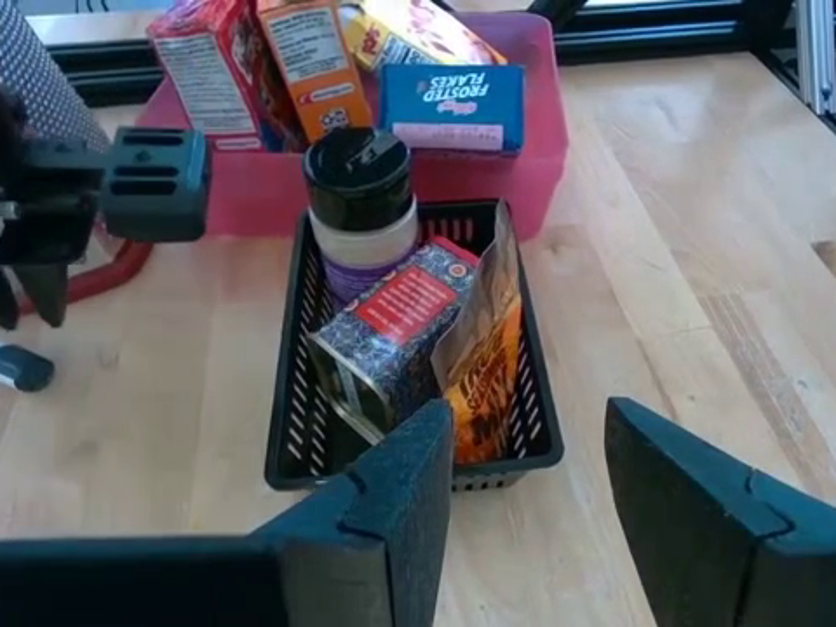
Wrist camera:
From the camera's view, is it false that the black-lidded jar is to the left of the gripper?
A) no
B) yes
A
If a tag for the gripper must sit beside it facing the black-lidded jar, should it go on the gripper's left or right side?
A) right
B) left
B
